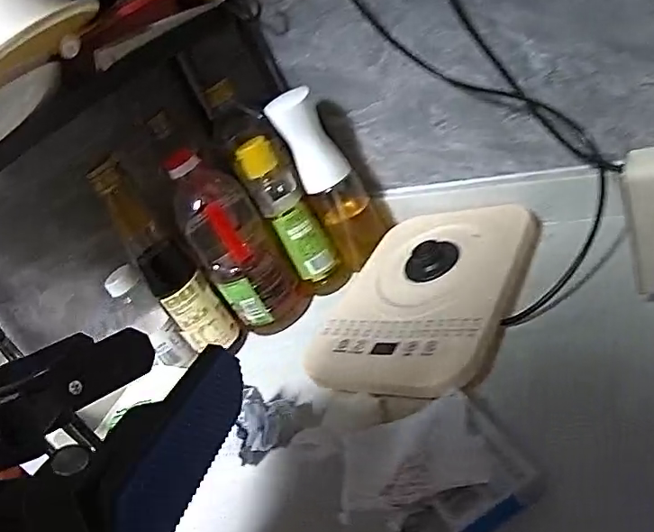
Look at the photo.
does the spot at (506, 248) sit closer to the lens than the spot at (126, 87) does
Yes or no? yes
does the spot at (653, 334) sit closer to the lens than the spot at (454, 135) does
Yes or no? yes
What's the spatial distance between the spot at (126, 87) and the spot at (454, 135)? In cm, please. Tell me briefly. Around 40.9 cm, point to point.
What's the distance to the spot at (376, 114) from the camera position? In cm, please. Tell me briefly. Around 56.8 cm.
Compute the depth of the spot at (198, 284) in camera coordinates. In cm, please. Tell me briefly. About 58.9 cm.
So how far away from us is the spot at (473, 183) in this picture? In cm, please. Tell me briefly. It's about 55.2 cm away.
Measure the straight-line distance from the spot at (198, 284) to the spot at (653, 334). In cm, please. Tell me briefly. roughly 44.2 cm
